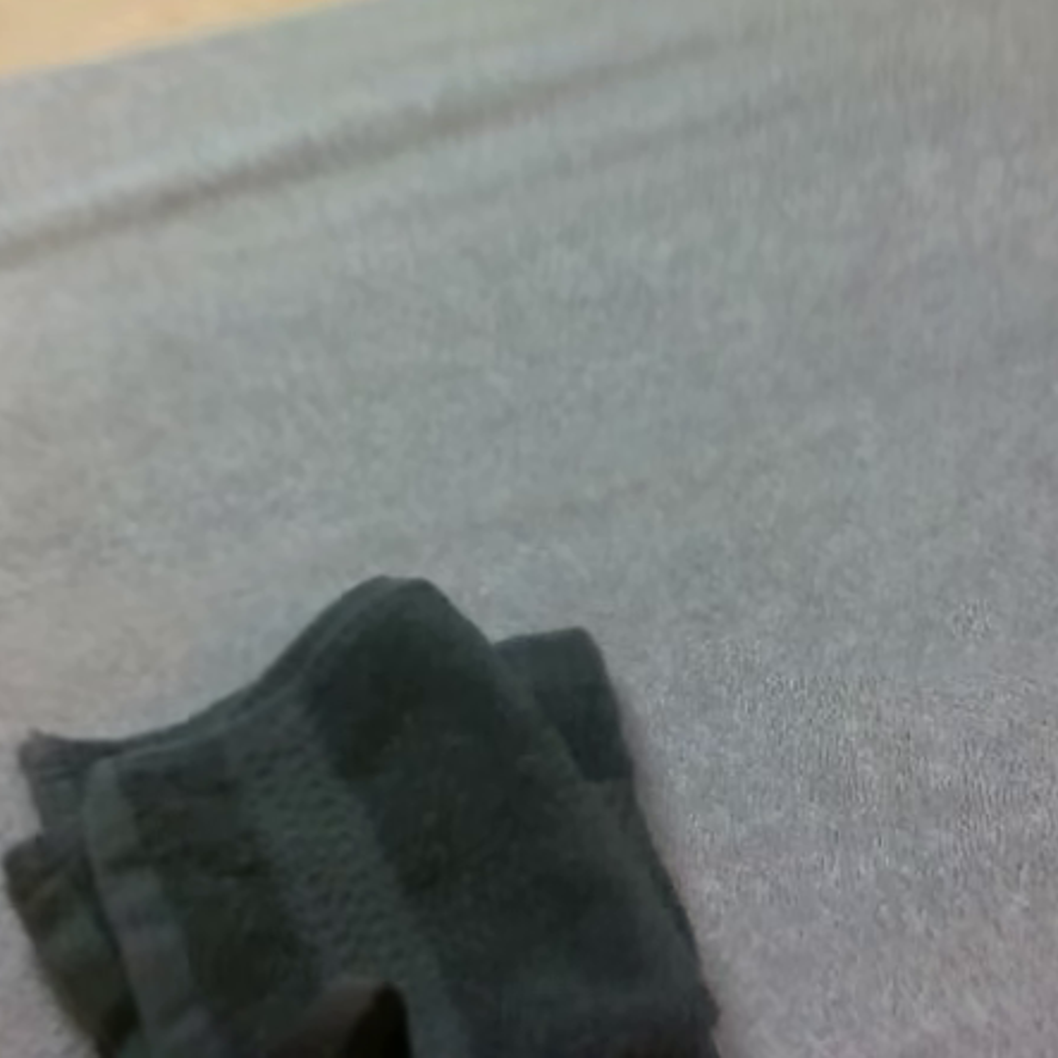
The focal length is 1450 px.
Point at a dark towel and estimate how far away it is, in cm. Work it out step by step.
Pixel: (364, 856)
Edge pixels: (39, 817), (643, 817)
Span in pixels = 643 − 39 = 604 px
Real span ≈ 16.3 cm
Distance = focal length × real span / span in pixels = 1450 × 16.3 / 604 = 39.1 cm
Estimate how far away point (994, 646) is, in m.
0.420
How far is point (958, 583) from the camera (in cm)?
42.8
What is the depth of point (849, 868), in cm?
39.6
